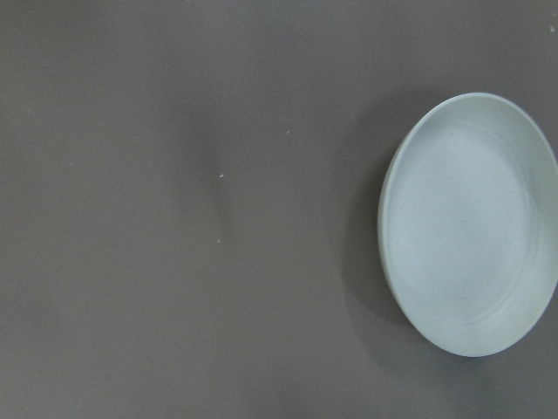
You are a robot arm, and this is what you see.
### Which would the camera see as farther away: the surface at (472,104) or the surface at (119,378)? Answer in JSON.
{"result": "surface at (472,104)"}

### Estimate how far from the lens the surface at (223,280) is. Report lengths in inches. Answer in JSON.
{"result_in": 9.8}

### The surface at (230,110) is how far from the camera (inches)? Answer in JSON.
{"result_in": 9.9}

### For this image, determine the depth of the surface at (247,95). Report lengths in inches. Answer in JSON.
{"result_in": 10.0}

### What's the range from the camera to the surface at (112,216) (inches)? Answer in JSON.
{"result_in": 8.7}

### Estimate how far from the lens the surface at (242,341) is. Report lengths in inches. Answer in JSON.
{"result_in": 10.0}

